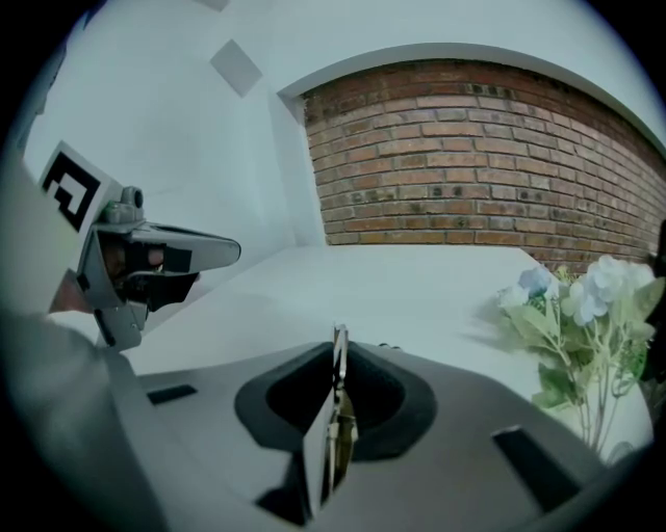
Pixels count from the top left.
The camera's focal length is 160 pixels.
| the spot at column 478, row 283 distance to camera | 0.216 metres |
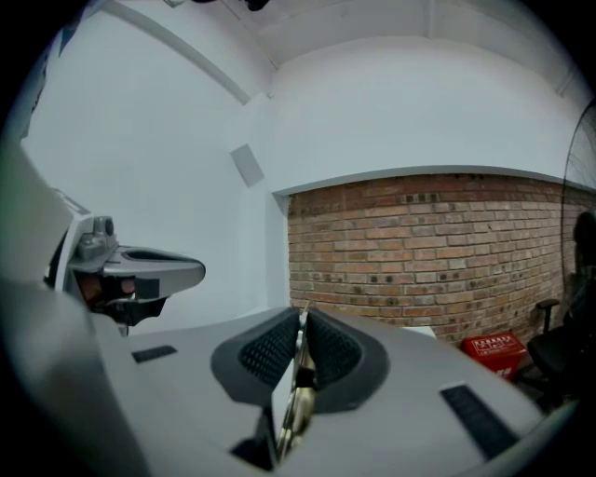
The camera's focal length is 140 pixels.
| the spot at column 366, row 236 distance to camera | 0.719 metres |
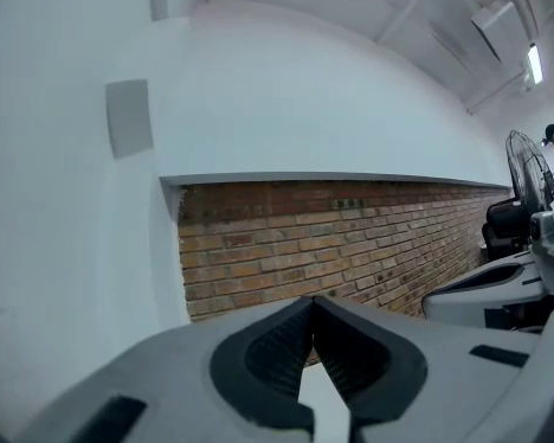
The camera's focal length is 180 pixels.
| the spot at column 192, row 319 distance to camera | 0.636 metres |
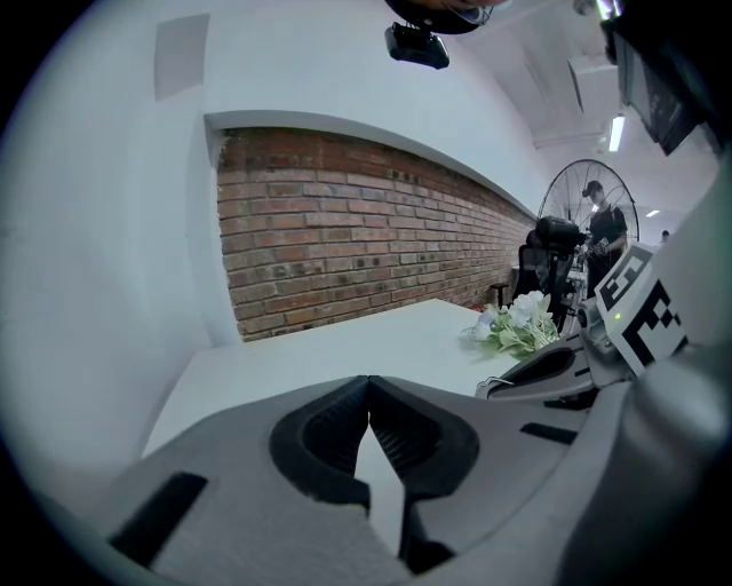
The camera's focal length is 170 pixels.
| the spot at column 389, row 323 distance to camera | 0.479 metres |
